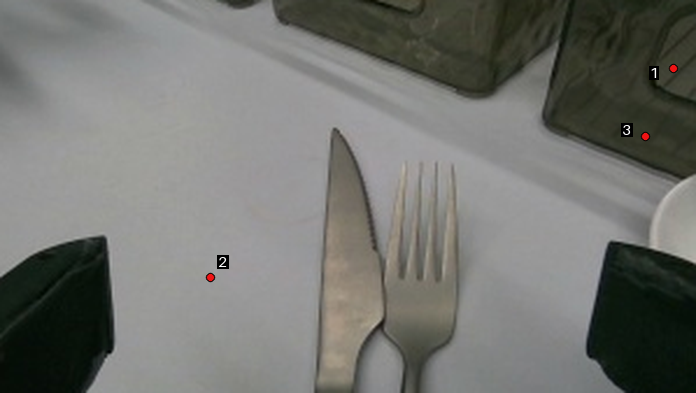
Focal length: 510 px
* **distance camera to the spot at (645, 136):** 190 mm.
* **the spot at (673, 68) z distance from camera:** 241 mm.
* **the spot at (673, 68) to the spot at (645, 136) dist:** 73 mm.
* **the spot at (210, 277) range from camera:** 177 mm.
